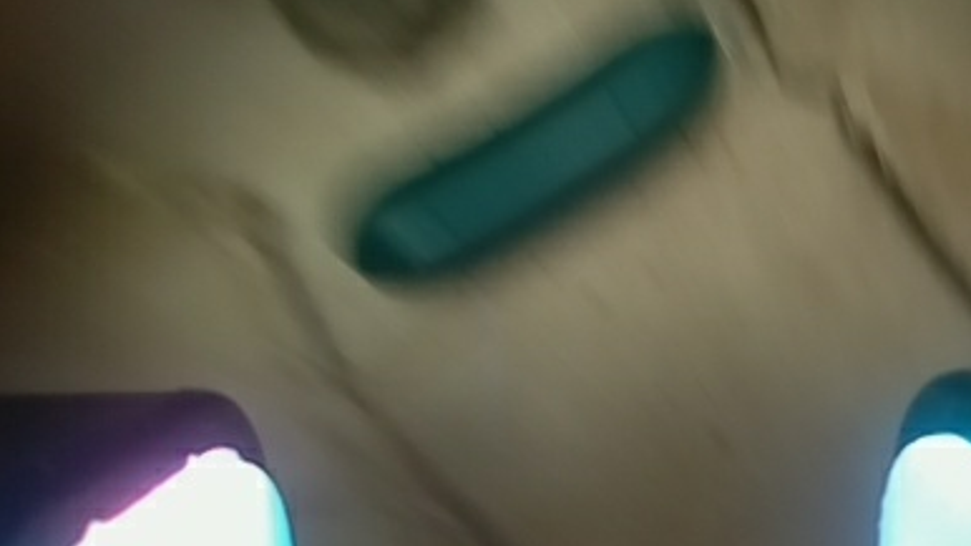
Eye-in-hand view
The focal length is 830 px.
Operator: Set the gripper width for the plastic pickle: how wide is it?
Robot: 2.0 centimetres
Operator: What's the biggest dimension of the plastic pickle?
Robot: 7.7 centimetres
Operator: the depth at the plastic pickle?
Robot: 15.2 centimetres
